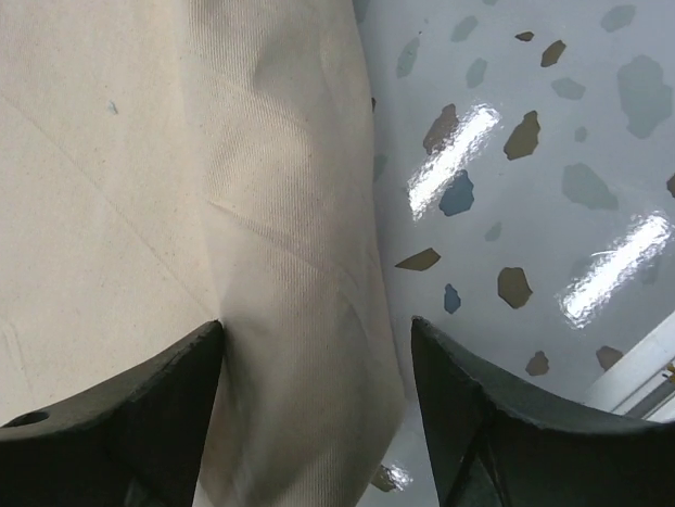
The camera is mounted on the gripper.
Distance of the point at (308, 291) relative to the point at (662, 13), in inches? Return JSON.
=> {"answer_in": 6.0}
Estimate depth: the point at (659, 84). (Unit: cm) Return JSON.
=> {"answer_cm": 14.4}
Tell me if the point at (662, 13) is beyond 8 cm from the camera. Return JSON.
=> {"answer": true}
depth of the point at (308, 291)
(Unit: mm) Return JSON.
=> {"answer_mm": 128}
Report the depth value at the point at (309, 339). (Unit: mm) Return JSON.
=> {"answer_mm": 129}
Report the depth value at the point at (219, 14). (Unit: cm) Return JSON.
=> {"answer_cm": 12.8}
